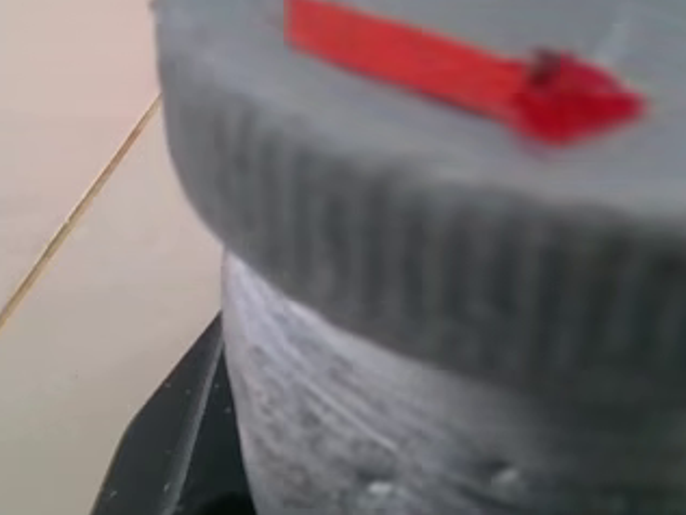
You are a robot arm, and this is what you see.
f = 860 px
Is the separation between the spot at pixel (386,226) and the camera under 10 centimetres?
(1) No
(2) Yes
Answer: 2
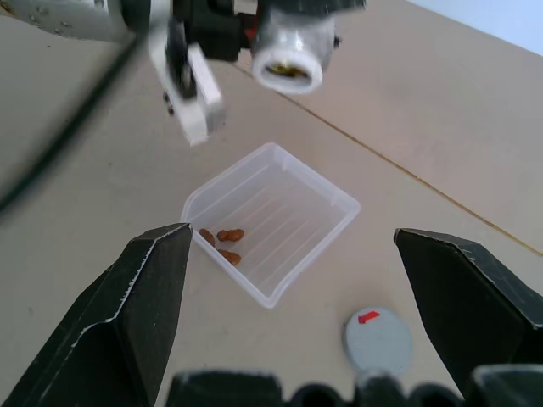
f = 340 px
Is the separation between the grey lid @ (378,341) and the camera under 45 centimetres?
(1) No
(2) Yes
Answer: 2
